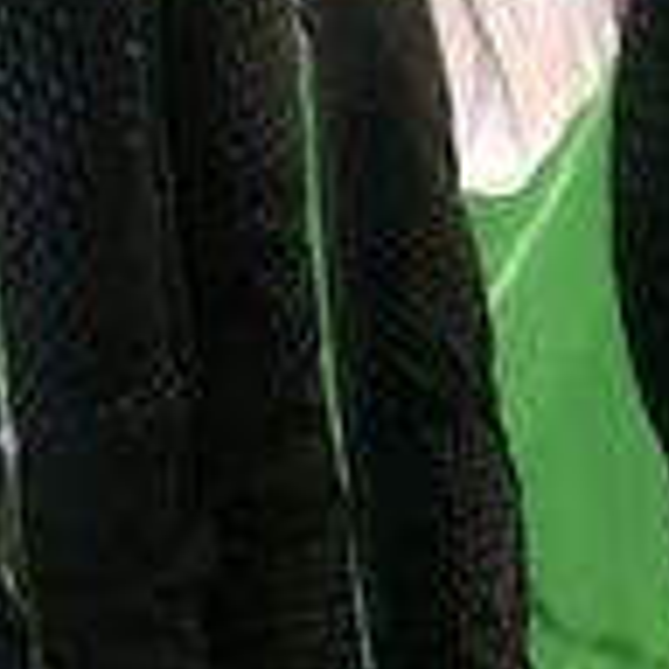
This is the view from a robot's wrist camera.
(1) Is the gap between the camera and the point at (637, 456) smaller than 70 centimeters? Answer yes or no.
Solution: no
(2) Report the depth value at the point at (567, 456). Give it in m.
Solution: ~1.456 meters
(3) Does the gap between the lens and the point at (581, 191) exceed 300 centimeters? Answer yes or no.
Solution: no
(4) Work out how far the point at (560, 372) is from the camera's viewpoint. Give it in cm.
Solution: ~144.1 centimeters
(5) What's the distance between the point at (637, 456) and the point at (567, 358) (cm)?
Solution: ~15.7 centimeters
